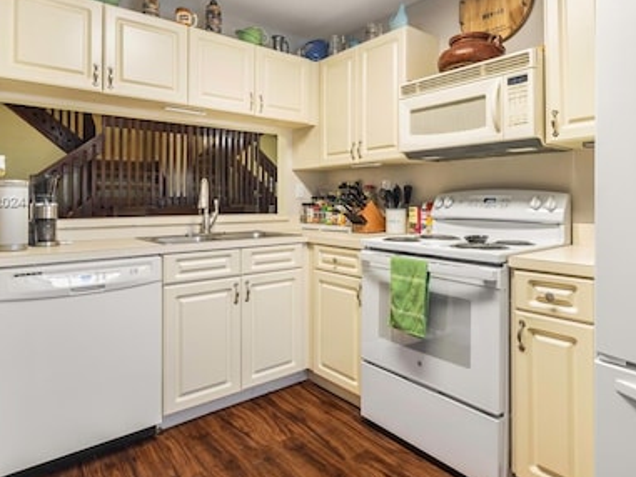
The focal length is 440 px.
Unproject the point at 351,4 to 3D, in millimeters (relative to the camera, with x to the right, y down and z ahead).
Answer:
(221, -1522, 2690)

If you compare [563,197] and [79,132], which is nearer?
[563,197]

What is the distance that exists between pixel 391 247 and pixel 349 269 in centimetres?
41

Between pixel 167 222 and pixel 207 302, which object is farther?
pixel 167 222

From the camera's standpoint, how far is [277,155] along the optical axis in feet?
10.6

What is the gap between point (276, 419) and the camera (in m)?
2.29

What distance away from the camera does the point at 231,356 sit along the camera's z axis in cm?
237

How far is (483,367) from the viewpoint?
1.65 metres

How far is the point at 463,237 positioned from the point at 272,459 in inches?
53.7

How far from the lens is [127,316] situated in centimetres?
202

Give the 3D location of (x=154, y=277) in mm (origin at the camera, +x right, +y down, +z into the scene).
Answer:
(-749, 171, 2096)

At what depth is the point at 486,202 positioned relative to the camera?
219 centimetres

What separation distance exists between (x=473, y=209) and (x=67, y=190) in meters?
2.18

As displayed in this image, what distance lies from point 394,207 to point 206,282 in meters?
1.20

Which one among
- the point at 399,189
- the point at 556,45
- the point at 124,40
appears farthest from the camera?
the point at 399,189

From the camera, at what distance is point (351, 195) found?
9.65ft

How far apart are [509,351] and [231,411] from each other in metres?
1.48

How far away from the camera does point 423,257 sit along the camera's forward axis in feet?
6.13

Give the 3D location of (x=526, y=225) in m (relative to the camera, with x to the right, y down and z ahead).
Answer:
(1.01, -0.07, 2.04)

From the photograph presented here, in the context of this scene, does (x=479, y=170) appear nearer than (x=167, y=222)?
Yes

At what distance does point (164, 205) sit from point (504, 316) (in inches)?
81.4

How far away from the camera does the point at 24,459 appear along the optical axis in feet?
5.95

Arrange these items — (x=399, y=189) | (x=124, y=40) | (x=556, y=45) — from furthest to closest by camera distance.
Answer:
(x=399, y=189) → (x=124, y=40) → (x=556, y=45)
